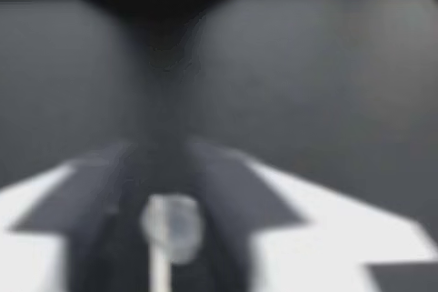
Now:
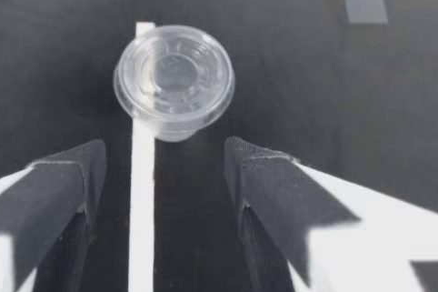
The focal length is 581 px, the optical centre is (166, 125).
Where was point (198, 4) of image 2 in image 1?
[191, 191]
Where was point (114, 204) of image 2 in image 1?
out of view
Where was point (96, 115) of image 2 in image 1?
[134, 256]
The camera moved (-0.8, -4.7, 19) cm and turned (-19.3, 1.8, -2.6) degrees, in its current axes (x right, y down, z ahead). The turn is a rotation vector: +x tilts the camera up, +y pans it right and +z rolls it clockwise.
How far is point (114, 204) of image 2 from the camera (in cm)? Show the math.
Same point in image 1: out of view, so can't triangulate
Depth by eye ≈ 23.3 cm
